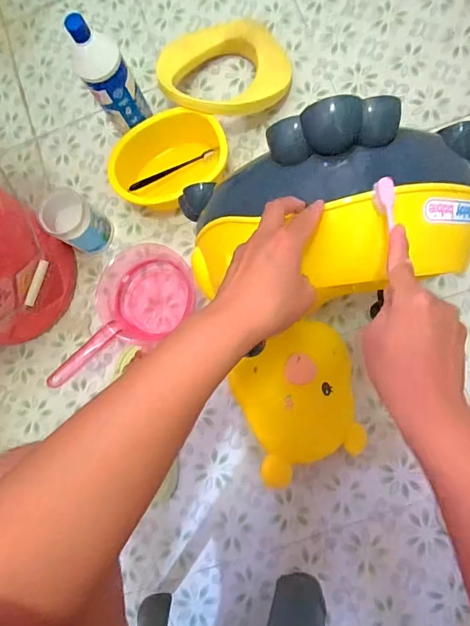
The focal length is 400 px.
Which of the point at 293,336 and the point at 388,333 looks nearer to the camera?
the point at 388,333

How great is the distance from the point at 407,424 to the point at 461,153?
341 mm

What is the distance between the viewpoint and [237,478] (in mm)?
690

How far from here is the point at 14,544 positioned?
18.8cm

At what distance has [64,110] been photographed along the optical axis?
84.9 centimetres

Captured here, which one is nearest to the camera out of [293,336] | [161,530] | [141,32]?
[293,336]

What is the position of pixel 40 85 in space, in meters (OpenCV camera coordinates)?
(-0.421, -0.494, 0.861)

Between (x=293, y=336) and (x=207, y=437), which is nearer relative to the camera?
(x=293, y=336)

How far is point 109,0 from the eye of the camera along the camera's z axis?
864 mm

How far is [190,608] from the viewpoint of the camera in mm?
679

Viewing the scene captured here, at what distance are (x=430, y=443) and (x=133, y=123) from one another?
694mm

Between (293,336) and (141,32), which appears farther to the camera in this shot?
(141,32)

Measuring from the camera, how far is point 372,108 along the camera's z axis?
35.9 cm

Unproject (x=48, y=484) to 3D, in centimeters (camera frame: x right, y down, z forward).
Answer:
(-9.6, 8.8, 20.5)

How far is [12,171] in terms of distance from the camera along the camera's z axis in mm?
824

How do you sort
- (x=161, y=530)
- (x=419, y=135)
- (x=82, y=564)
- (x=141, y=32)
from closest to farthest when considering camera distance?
(x=82, y=564)
(x=419, y=135)
(x=161, y=530)
(x=141, y=32)

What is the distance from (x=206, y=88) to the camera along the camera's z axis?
0.817 metres

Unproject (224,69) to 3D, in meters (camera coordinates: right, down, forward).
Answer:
(-0.021, -0.495, 0.805)

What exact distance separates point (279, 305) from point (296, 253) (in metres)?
0.045

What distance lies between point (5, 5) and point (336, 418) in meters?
1.124

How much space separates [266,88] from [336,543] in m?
0.838

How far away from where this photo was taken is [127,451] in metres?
0.220

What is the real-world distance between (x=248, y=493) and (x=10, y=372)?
0.504 metres
